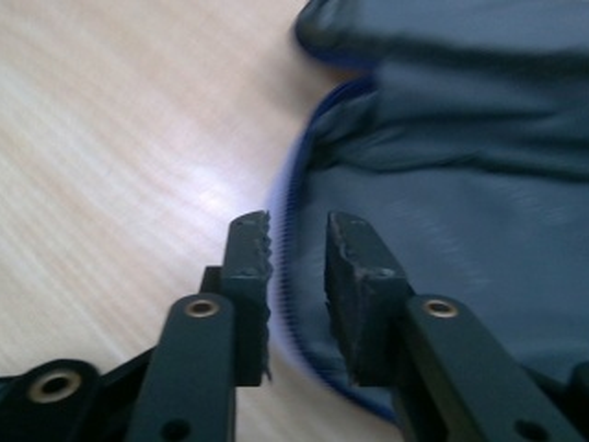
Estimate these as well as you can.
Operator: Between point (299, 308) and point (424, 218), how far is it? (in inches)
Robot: approx 2.6 inches
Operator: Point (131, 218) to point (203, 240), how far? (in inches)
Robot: ~1.3 inches
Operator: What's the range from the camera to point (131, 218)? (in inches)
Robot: It's roughly 6.6 inches from the lens.
